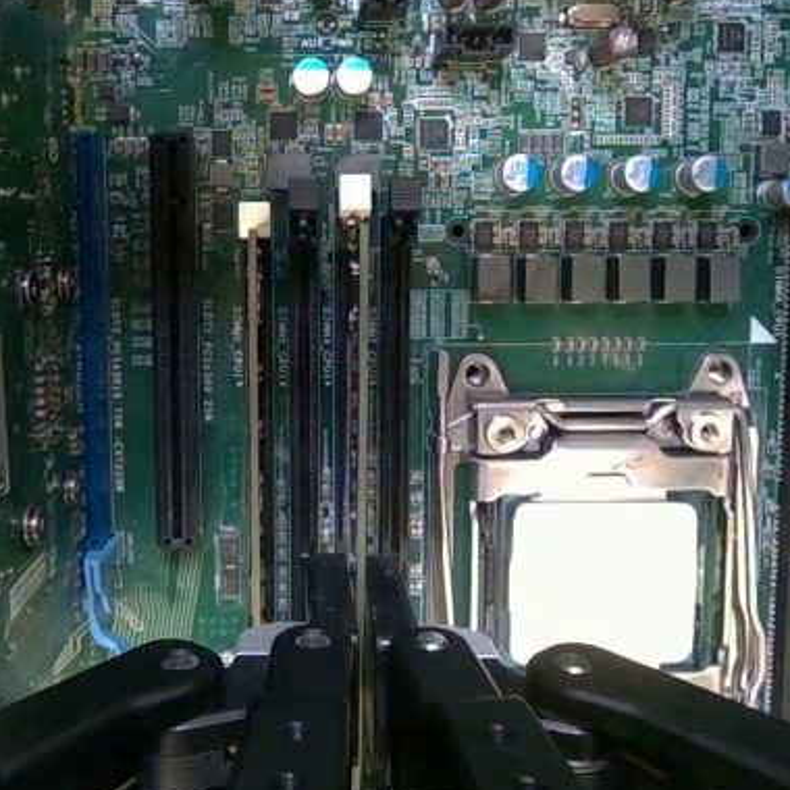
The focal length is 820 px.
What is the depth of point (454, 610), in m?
0.188
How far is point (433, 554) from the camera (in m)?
0.188
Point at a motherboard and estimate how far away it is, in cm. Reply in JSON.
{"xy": [92, 273], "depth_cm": 18.3}
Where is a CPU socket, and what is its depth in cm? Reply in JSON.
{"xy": [614, 508], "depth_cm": 18.3}
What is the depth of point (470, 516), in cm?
18.6
